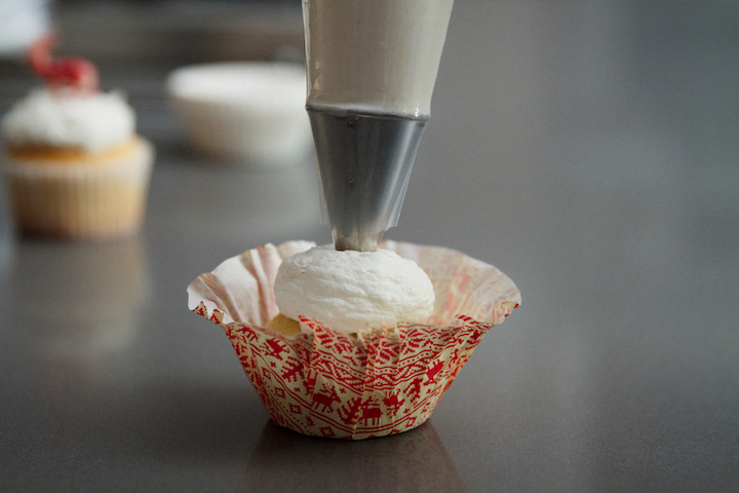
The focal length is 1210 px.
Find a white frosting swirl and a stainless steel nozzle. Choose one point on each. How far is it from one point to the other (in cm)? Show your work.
White frosting swirl: at (352, 288), depth ≈ 31.1 cm
Stainless steel nozzle: at (363, 171), depth ≈ 31.2 cm
Difference in the image plane ≈ 3.0 cm
Depth difference = 31.2 - 31.1 = 0.1 cm
Straight-line distance = √(difference in the image plane² + depth difference²) = √(3.0² + 0.1²) = 3.0 cm
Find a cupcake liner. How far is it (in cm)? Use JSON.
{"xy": [360, 362], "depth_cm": 30.3}
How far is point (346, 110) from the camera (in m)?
0.302
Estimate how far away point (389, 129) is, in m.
0.305
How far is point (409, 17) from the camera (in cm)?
29.4
